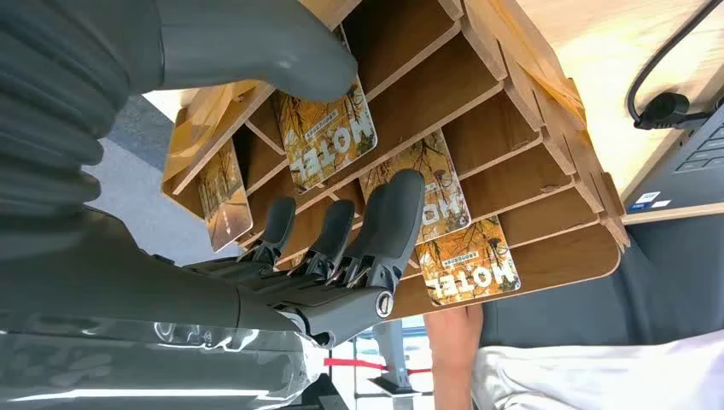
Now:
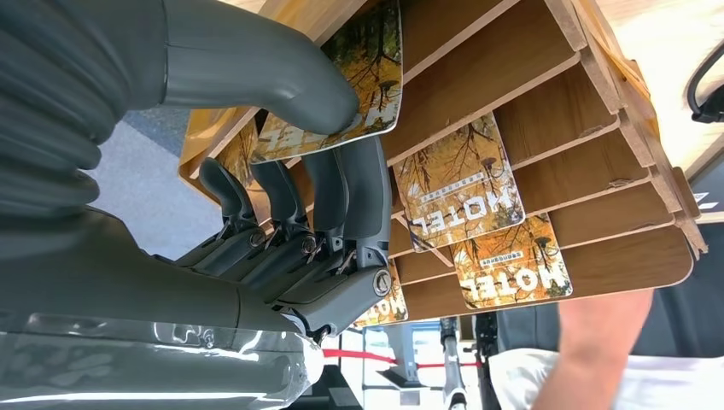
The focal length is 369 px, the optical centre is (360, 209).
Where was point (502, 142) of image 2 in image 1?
[450, 155]
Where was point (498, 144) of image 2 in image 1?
[446, 158]
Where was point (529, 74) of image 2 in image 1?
[464, 99]
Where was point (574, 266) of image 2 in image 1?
[523, 263]
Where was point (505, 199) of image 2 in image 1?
[454, 206]
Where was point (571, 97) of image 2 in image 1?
[505, 116]
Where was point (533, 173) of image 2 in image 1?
[481, 181]
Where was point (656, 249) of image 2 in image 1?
[591, 245]
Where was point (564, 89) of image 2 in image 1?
[499, 109]
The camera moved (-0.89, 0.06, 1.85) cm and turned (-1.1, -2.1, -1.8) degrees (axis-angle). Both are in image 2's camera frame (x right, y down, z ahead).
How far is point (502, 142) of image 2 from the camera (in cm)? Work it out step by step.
In image 1: (450, 155)
Lens distortion: small
Without the rotation = (450, 155) rotated by (1.1, 2.1, 1.8) degrees = (467, 150)
Parallax in x = 467 - 502 = -35 px
Pixels from centre = 467 - 360 = 107 px
Depth = (focal length × move right - pixels from centre × move ahead) / parallax = (369 × (-0.89) - 107 × 1.85) / (-35) = (-328.41 - 197.95) / (-35) = -526.36 / (-35) = 15.0 cm
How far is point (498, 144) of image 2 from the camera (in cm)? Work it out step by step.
In image 1: (446, 158)
Lens distortion: small
Without the rotation = (446, 158) rotated by (1.1, 2.1, 1.8) degrees = (462, 153)
Parallax in x = 462 - 498 = -36 px
Pixels from centre = 462 - 360 = 102 px
Depth = (focal length × move right - pixels from centre × move ahead) / parallax = (369 × (-0.89) - 102 × 1.85) / (-36) = (-328.41 - 188.7) / (-36) = -517.11 / (-36) = 14.4 cm
